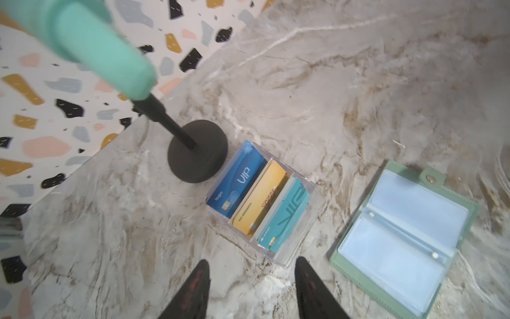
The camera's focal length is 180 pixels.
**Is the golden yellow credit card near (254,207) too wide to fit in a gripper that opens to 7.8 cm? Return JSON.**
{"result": false}

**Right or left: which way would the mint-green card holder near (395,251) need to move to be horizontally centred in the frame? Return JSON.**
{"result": "left"}

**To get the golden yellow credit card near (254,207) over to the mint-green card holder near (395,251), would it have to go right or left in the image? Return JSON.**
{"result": "right"}

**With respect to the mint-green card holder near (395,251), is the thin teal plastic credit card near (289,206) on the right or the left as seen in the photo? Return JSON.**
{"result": "left"}

